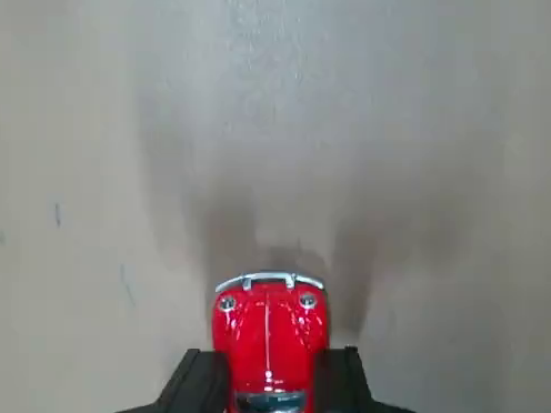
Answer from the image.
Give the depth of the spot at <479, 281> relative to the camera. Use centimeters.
About 16.9 cm from the camera.
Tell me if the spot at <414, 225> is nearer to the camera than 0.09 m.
No.
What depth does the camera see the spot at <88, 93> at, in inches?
Roughly 6.9 in.
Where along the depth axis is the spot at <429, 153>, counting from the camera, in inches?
Its depth is about 6.5 in.
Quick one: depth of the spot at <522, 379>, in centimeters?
It's 17.2 cm away.
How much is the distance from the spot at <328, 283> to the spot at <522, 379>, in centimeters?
~9.4 cm
